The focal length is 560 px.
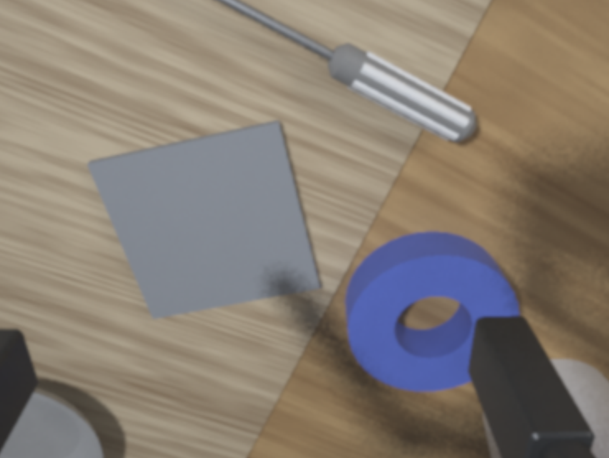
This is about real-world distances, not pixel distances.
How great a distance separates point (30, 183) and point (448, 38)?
0.550 feet

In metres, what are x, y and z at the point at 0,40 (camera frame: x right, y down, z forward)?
(-0.106, -0.066, 0.193)

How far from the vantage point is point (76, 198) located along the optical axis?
0.729 ft

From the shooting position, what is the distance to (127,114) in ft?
0.675

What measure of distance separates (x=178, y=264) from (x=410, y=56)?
0.123 m

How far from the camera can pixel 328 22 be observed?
0.191 meters

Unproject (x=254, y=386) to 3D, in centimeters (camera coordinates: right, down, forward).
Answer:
(-2.4, 7.5, 27.0)

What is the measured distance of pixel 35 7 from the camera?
188 millimetres

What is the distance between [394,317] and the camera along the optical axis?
0.753ft

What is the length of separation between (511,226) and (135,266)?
15.7 cm

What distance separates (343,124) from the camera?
0.683 feet

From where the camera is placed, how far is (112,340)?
0.257 meters

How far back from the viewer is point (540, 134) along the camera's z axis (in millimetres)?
212
